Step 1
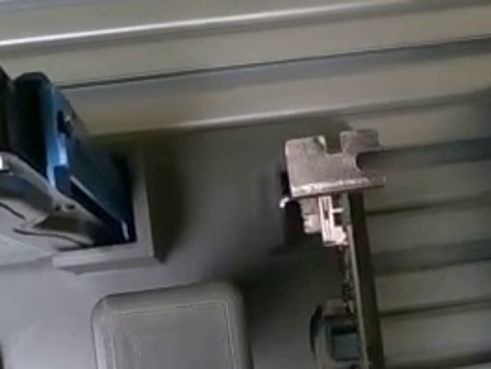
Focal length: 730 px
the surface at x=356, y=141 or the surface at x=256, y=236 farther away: surface at x=256, y=236
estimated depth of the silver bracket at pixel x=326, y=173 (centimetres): 14.9
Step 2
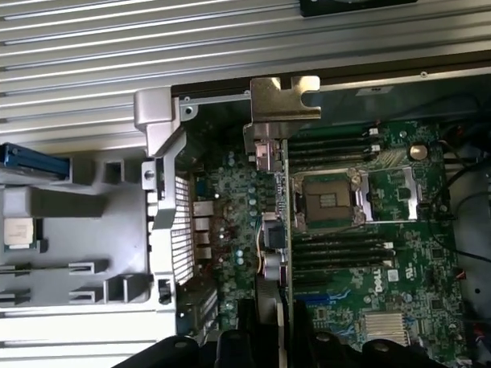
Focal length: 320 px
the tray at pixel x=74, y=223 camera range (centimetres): 43.0
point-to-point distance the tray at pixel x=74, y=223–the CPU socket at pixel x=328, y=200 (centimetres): 34.1
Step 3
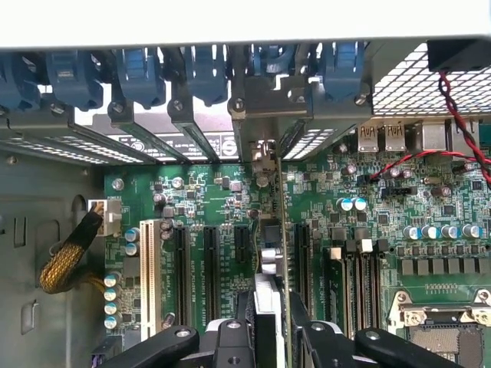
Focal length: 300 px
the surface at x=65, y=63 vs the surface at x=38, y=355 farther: surface at x=38, y=355
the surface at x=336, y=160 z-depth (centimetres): 21.1
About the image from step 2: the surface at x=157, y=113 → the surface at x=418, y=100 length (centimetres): 25.4
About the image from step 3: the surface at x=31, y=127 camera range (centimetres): 10.1
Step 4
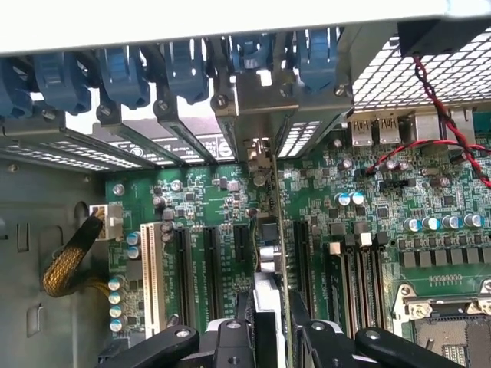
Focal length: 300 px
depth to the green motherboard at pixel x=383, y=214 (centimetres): 20.7
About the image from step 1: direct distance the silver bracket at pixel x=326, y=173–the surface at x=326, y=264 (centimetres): 13.3
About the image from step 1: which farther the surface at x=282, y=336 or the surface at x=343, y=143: surface at x=282, y=336
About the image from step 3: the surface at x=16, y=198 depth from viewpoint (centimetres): 14.1
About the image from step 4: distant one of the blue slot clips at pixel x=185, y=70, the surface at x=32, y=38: blue slot clips at pixel x=185, y=70
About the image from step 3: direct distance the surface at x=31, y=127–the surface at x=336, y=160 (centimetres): 17.5
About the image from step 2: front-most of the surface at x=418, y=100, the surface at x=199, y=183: surface at x=418, y=100
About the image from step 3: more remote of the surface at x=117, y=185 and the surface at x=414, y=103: surface at x=117, y=185
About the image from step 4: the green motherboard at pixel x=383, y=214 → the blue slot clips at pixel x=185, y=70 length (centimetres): 17.2
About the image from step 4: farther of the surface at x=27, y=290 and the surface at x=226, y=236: surface at x=226, y=236
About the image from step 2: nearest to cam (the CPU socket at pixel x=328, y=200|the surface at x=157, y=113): surface at x=157, y=113
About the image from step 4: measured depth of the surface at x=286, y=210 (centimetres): 21.1
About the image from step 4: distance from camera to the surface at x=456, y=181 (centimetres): 20.7
